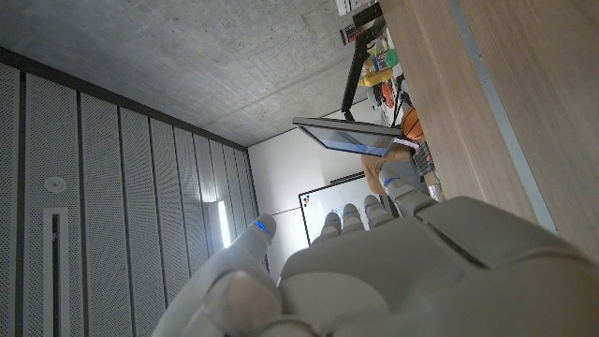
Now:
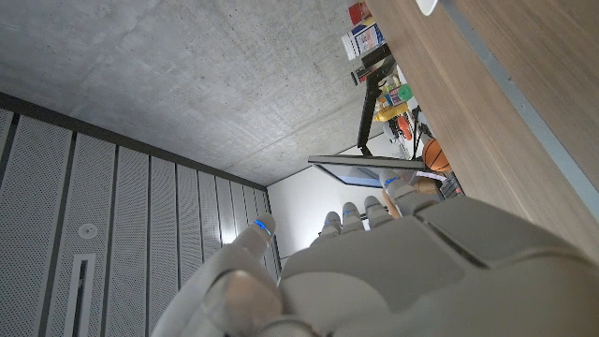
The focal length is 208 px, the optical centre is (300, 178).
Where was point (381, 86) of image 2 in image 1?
[369, 49]
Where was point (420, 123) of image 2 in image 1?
[402, 91]
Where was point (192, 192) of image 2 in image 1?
[168, 149]
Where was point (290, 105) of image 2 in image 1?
[274, 61]
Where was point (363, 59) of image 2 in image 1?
[354, 17]
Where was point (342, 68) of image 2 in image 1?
[330, 24]
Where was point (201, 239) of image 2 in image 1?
[181, 199]
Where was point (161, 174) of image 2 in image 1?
[133, 128]
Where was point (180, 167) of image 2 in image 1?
[153, 121]
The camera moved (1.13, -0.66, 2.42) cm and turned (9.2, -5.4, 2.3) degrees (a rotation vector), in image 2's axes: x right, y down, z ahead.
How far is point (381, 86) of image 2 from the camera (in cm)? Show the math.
Match in image 1: (369, 49)
Lens distortion: small, but non-square pixels can throw off triangulation
Depth by eye ~ 134.6 cm
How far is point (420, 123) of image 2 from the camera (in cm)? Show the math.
Match in image 1: (402, 91)
Lens distortion: small, but non-square pixels can throw off triangulation
Depth by eye ~ 66.6 cm
